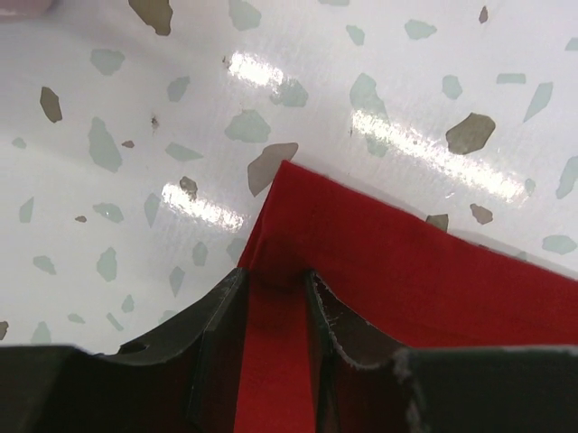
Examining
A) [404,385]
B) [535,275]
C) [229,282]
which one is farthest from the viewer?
[535,275]

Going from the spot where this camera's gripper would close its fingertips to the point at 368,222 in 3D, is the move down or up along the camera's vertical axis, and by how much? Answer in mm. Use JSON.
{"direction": "up", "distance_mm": 23}

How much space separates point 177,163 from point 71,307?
0.091 m

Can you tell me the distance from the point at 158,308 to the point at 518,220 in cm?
16.4

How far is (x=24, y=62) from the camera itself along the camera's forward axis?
0.139 metres

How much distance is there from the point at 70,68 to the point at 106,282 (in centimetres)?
9.4

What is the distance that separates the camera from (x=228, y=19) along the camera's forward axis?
0.429 feet

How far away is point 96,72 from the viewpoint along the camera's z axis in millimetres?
139

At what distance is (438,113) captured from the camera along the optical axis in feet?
0.443

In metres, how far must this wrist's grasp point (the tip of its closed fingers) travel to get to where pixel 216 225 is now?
0.034

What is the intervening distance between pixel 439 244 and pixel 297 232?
6.0 cm

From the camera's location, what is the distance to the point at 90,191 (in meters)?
0.152

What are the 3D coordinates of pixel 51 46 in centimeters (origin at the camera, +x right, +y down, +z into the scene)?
(-9.6, -6.8, 13.7)

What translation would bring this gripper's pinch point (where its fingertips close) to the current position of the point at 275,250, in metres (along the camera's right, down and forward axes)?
(0.000, -0.011, 0.006)

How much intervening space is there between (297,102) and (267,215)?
4.7 centimetres

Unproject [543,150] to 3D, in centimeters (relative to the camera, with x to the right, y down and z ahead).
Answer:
(9.7, -2.7, 13.6)

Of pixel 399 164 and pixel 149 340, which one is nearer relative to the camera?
pixel 149 340

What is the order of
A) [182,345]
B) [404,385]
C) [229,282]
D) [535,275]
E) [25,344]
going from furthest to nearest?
[25,344]
[535,275]
[229,282]
[182,345]
[404,385]

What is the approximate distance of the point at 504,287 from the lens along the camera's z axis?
152 mm

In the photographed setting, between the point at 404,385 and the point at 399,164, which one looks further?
the point at 399,164

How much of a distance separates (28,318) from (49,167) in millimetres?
79

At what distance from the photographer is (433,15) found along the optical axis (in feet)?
0.414

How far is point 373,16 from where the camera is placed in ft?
0.418

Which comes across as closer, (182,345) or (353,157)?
(182,345)

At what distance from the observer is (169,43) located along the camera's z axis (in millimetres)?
134

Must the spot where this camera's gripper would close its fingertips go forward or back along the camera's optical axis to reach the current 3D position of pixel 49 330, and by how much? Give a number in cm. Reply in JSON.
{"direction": "forward", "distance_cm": 2.5}

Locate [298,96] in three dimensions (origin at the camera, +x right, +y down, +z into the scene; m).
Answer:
(0.001, -0.048, 0.137)
